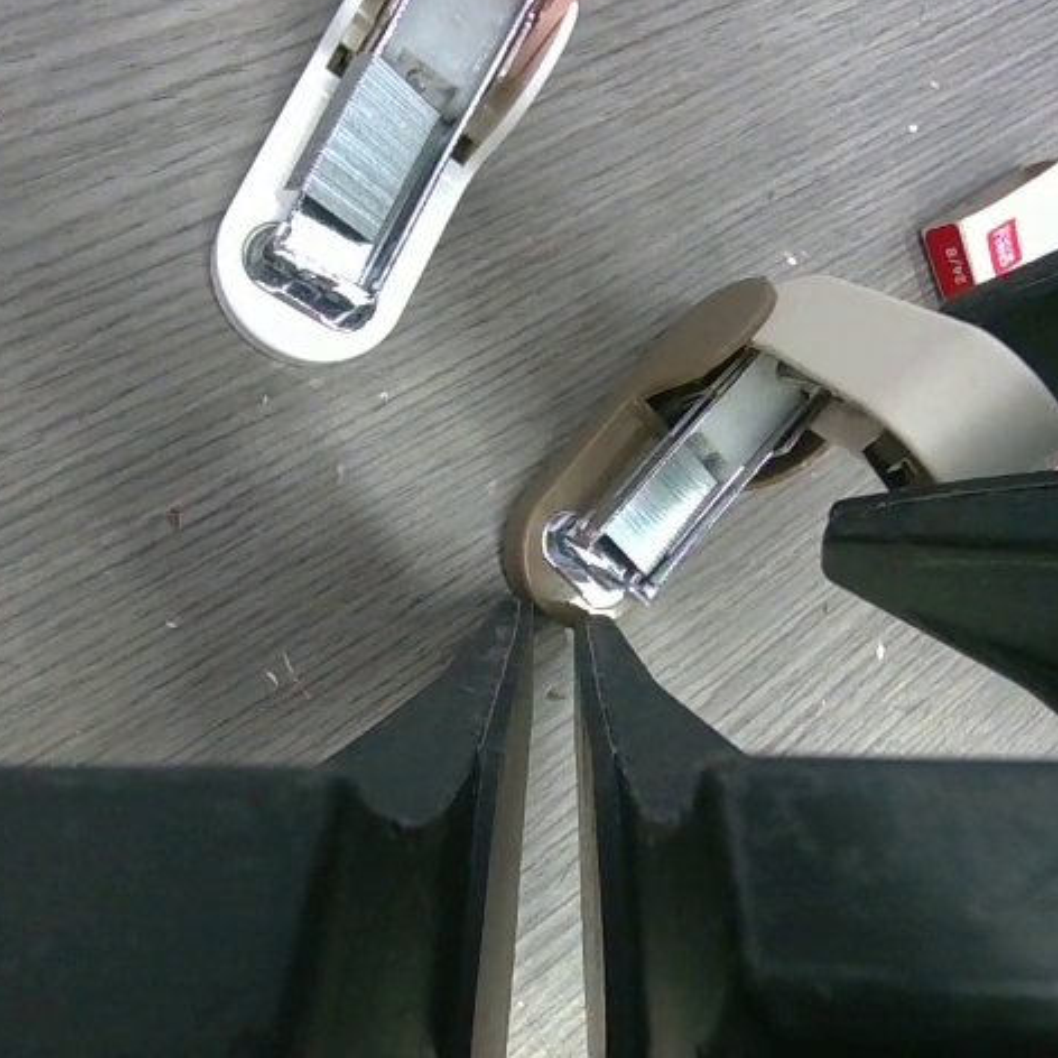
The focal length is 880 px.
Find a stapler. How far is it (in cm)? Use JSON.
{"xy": [422, 72], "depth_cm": 11.9}
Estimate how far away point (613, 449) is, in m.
0.148
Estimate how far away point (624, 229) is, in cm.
15.6
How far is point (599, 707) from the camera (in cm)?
9.8
